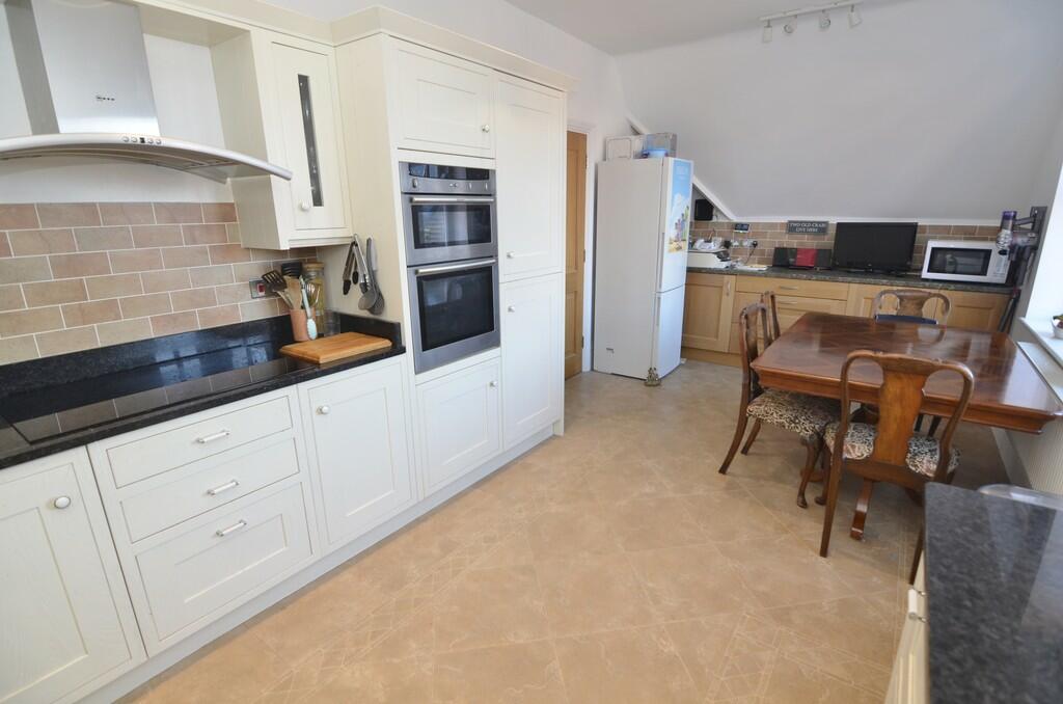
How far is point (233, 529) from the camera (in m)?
1.608
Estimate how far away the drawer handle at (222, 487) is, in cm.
157.3
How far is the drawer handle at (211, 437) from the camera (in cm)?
152.1
